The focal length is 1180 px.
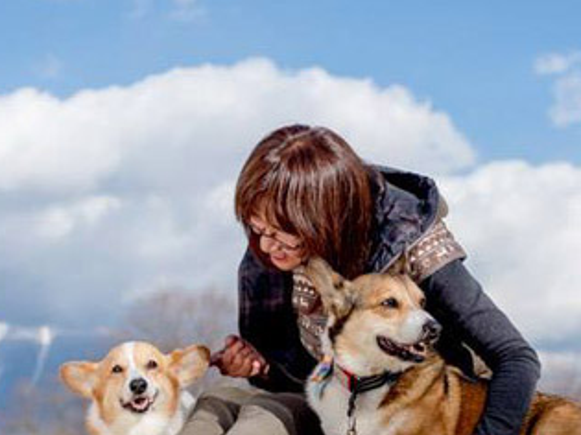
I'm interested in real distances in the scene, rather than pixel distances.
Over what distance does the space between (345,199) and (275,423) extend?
0.87m

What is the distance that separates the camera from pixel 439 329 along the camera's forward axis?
156 inches

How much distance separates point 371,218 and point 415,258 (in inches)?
8.4

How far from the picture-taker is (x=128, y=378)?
4.98 m

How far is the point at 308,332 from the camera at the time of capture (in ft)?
14.7

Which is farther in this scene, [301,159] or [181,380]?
[181,380]

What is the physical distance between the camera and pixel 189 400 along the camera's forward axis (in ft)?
17.3

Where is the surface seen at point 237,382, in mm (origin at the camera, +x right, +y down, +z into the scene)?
(-224, 693, 4927)

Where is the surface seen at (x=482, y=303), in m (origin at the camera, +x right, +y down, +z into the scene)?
(0.68, 0.30, 4.20)

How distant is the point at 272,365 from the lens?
4.83 metres

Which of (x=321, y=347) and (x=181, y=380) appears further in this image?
(x=181, y=380)

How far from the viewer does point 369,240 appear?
425 cm

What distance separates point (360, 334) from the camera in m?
4.11

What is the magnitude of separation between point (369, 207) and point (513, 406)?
2.78ft

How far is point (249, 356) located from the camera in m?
4.69

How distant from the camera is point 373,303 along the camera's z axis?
4029mm

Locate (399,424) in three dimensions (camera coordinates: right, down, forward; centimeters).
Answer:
(38, 72, 408)

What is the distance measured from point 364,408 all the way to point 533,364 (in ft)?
1.98

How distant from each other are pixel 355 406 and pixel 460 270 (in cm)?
61

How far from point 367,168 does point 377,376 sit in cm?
75
